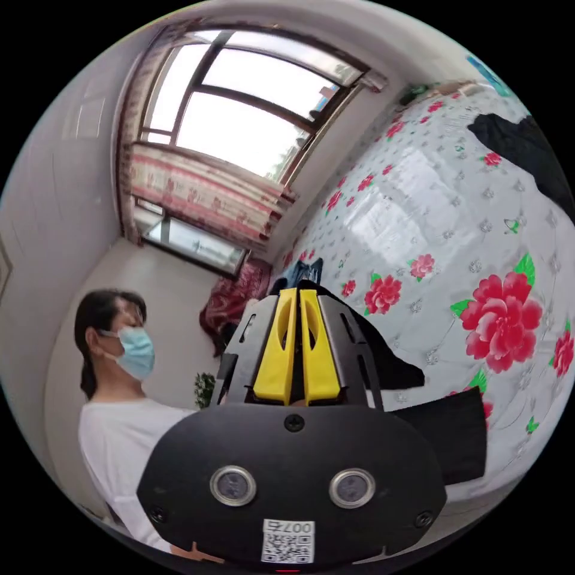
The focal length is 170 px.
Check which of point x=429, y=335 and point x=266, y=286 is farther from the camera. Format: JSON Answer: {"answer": "point x=266, y=286"}
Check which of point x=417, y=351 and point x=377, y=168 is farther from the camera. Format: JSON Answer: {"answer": "point x=377, y=168"}
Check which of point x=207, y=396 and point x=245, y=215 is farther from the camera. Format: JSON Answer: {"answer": "point x=245, y=215"}
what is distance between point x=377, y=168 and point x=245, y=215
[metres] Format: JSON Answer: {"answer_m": 1.44}
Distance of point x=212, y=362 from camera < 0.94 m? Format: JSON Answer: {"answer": false}
